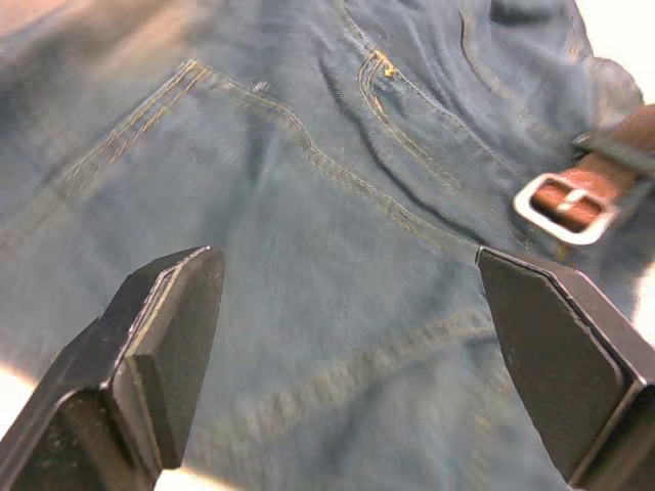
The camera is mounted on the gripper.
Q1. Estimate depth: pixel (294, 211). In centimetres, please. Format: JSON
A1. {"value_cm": 20.6}

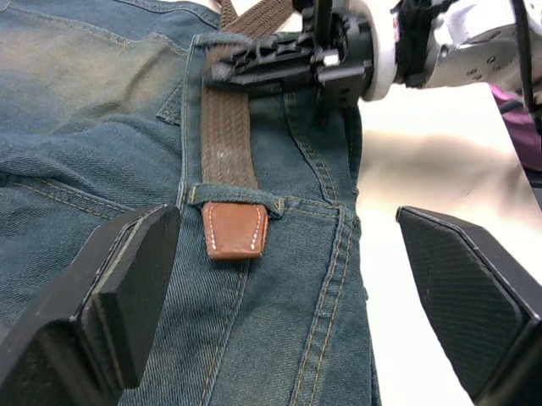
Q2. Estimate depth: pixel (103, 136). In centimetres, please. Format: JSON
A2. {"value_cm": 23.0}

